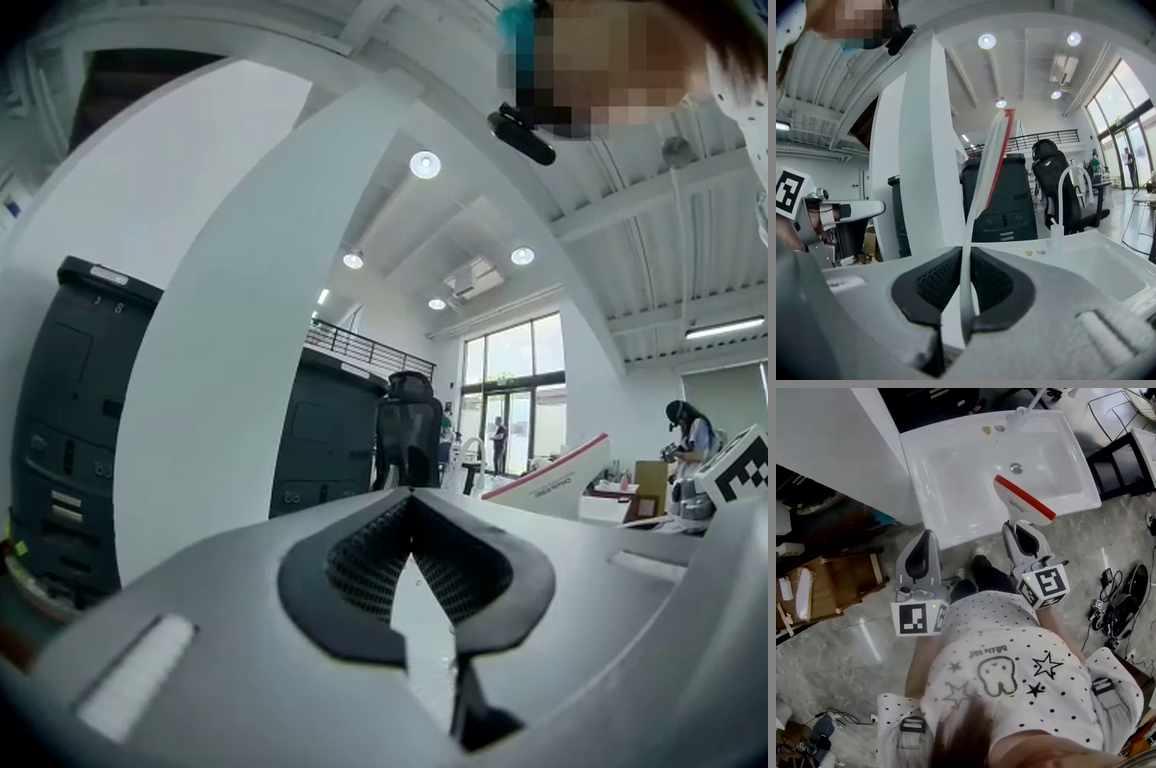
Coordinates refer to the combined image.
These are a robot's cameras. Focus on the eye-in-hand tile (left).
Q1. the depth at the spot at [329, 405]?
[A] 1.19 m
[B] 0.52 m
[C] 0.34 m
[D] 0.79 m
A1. [D]

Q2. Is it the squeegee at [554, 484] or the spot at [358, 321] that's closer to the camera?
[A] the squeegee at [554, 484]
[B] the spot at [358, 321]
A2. [A]

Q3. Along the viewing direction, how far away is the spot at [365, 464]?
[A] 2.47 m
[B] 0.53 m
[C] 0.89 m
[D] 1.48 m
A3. [C]

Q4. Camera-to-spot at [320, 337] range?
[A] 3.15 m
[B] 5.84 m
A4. [B]

